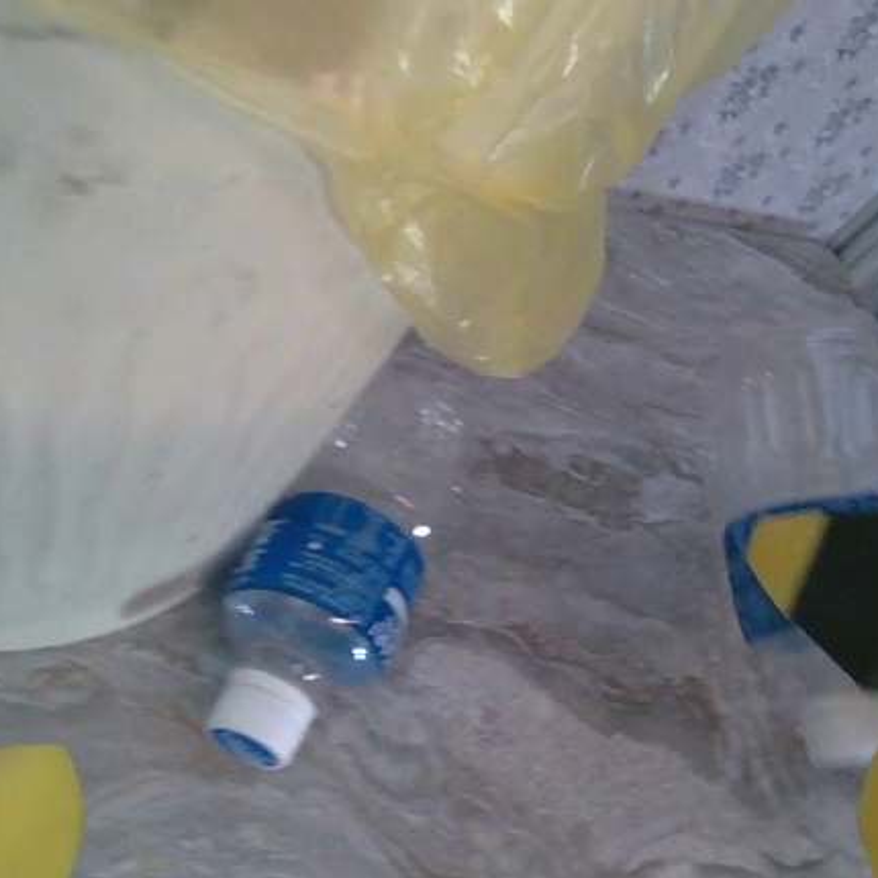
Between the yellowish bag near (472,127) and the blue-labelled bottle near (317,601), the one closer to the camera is the yellowish bag.
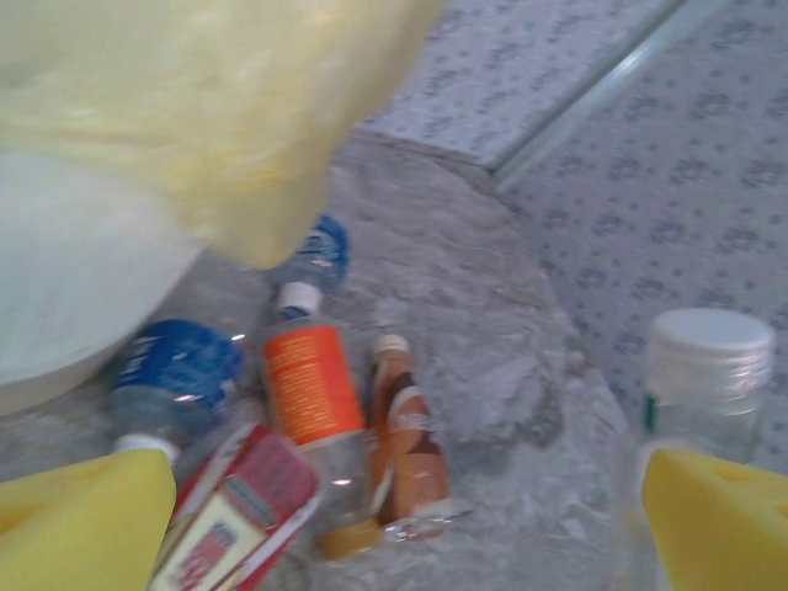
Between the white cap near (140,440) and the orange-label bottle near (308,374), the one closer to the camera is the white cap.
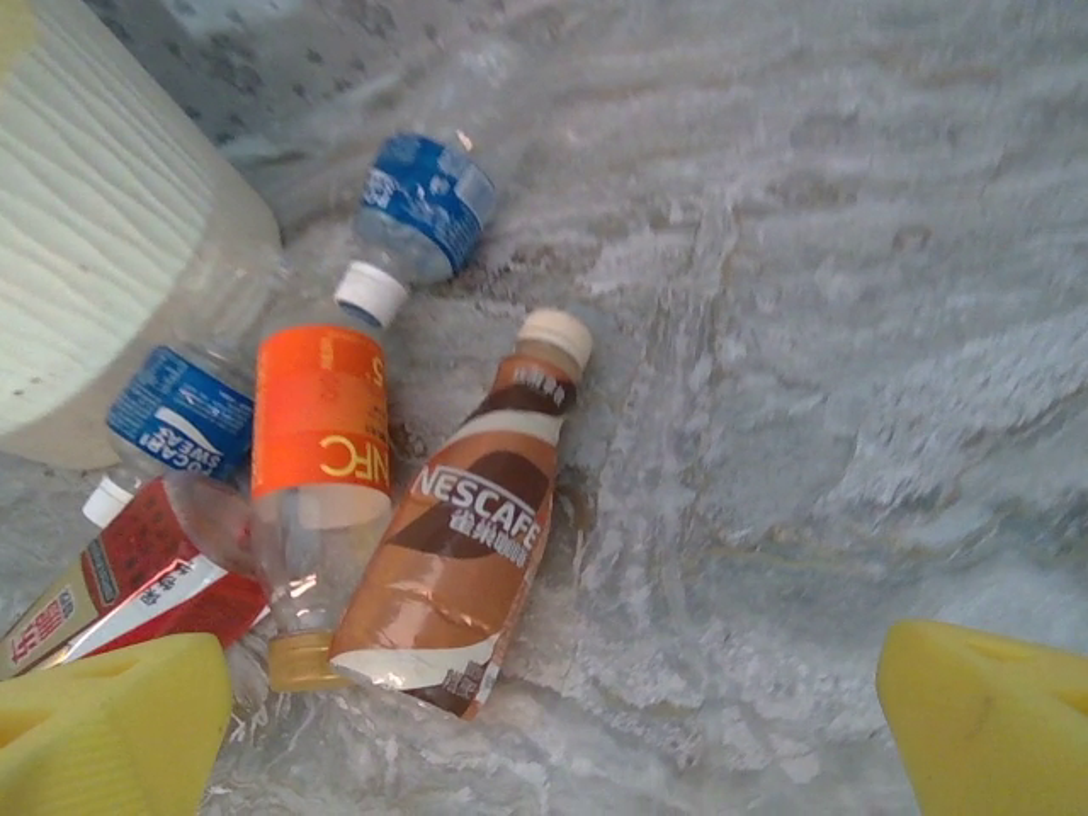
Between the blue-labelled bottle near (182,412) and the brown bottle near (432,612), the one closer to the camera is the brown bottle.
